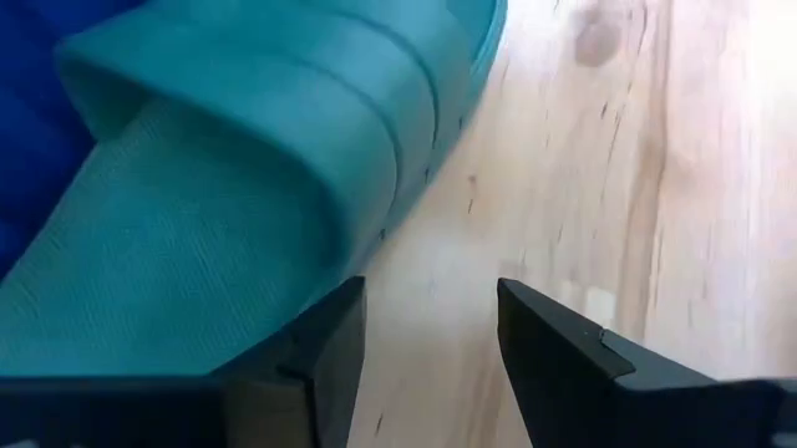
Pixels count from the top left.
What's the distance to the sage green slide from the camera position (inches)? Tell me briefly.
Close to 3.5 inches.
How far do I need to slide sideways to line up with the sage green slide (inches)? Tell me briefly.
1.5 inches left to line up with the sage green slide.
